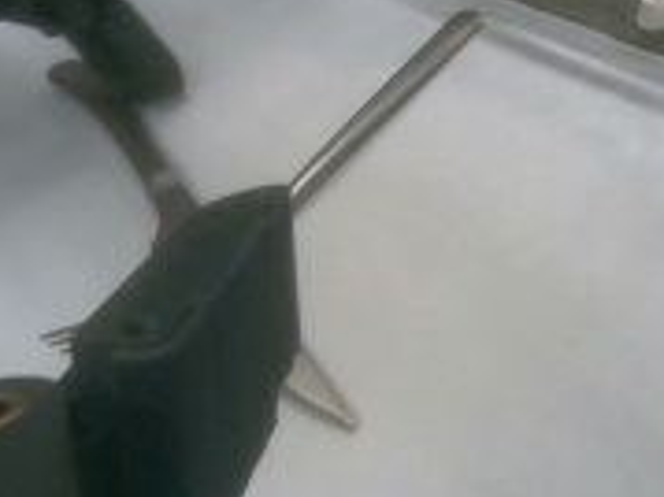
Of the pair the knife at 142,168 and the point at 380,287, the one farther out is the knife at 142,168.
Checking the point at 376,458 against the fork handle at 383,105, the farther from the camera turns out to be the fork handle at 383,105.
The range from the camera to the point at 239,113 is 0.315 m.
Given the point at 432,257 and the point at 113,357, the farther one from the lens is the point at 432,257.
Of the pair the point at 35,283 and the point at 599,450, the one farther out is the point at 35,283.
